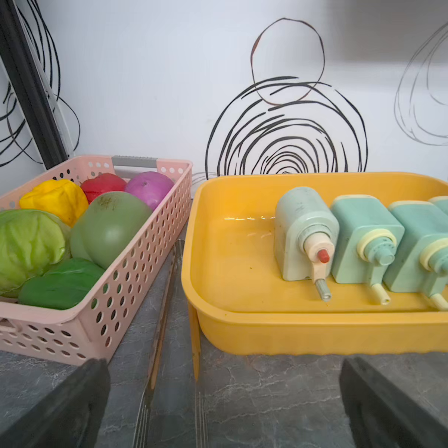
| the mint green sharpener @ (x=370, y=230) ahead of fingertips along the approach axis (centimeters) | 15.9 |
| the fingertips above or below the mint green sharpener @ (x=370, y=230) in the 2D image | below |
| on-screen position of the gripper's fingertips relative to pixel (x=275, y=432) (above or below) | above |
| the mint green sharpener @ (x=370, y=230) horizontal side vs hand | right |
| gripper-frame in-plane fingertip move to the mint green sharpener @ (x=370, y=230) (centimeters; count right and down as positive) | (14.9, 2.9) |
